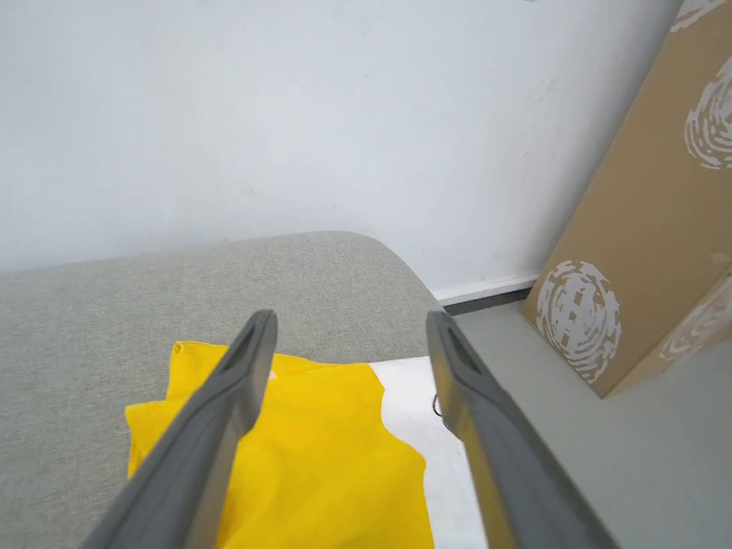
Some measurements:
Input: does the spot at (668, 393) exceed 45 cm in distance from the camera
True or false?
Output: True
Input: depth of the spot at (511, 88)
(in centimeters)
Output: 53.5
Input: What distance separates the spot at (503, 231) from the camera? (in centimeters)
Output: 73.2
Input: closer one? the spot at (300, 500) / the spot at (138, 190)
Output: spot at (300, 500)
Input: Distance from the spot at (138, 190) to the spot at (128, 190)? (in centimeters)
Output: 1.1
Input: How far is the spot at (333, 398) from me, looking through this camera? (in centimeters)
Output: 22.4
